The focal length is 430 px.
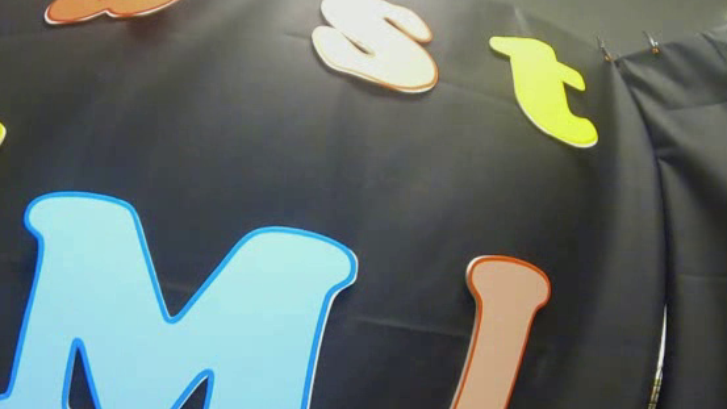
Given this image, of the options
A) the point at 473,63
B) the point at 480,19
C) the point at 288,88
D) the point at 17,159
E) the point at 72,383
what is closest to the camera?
the point at 72,383

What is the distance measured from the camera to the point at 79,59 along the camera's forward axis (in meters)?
0.416

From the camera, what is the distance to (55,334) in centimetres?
28.6

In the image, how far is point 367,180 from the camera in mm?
459

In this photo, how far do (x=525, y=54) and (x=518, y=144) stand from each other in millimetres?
240

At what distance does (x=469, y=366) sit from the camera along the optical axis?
0.431m

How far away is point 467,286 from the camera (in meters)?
0.455

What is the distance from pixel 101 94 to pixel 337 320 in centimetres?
39.0

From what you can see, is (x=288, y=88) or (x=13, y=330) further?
(x=288, y=88)

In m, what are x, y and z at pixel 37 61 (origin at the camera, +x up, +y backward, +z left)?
(0.247, -0.399, 0.390)

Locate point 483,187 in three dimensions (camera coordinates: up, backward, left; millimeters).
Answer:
(29, -513, -150)

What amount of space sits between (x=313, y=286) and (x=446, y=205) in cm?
19.5

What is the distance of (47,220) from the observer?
32.3 centimetres

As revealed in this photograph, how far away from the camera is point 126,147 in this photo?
0.388 meters

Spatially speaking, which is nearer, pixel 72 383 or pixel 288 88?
pixel 72 383

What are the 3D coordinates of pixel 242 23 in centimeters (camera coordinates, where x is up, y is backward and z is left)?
(28.6, -50.6, 13.9)

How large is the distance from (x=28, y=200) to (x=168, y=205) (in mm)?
157

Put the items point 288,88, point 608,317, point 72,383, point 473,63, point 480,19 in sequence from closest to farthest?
point 72,383, point 288,88, point 608,317, point 473,63, point 480,19

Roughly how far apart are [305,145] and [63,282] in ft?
0.968

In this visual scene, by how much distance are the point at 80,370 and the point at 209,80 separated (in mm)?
382

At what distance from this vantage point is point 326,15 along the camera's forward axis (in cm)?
55.8

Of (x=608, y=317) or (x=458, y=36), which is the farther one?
(x=458, y=36)

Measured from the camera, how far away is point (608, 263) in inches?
21.93
